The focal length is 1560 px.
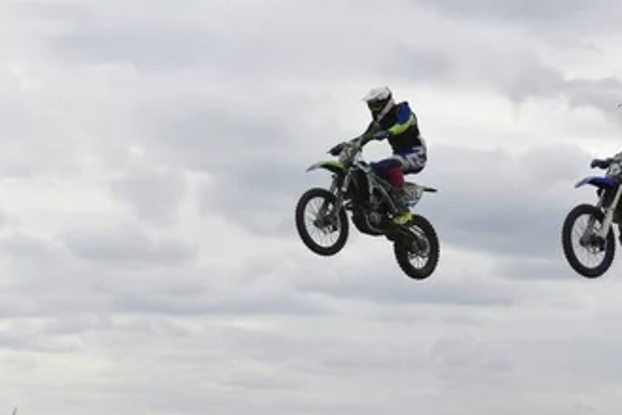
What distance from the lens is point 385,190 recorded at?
26.4 m

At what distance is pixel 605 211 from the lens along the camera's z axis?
25.2 metres

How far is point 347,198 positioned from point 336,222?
69 cm

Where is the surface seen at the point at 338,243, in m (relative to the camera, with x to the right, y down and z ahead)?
(0.45, 0.58, 25.36)

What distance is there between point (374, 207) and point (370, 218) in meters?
0.21

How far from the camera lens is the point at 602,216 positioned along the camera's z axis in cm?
2520

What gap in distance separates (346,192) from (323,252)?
1199 mm

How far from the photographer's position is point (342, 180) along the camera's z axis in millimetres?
25459

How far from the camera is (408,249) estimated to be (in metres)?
27.4

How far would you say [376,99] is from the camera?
25444 millimetres

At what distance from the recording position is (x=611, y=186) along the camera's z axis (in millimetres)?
25421

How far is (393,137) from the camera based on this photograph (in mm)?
26360

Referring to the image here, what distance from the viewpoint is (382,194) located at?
1040 inches

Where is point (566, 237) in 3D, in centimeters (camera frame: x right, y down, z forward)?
(406, 49, 2479)

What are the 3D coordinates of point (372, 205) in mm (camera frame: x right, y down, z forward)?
(1035, -31, 26249)
